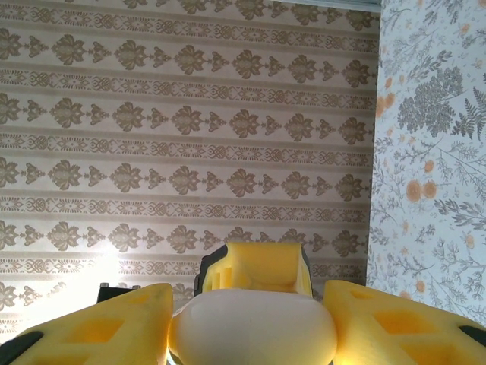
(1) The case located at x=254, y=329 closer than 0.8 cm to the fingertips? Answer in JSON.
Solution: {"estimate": false}
